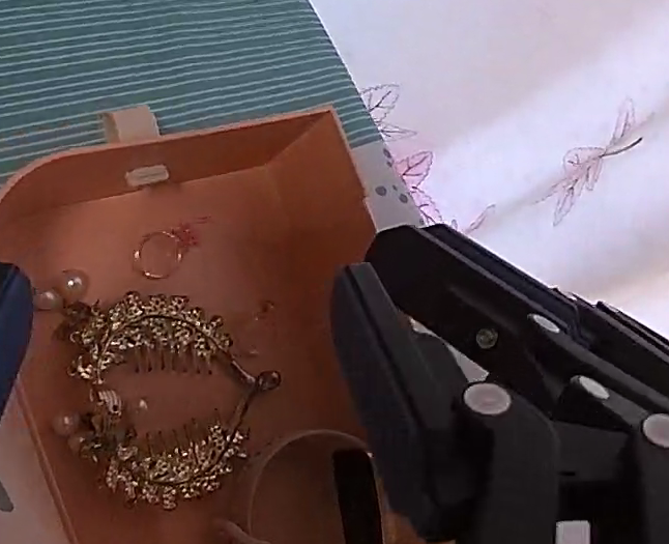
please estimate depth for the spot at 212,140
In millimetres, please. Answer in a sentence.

The camera is 198 mm from the spot at 212,140.

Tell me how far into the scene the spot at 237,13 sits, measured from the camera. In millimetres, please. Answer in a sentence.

The depth is 274 mm.

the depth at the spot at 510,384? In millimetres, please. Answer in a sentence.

It's about 136 mm away.

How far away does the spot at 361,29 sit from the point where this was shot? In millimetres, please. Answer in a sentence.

The depth is 407 mm.

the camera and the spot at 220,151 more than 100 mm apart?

yes

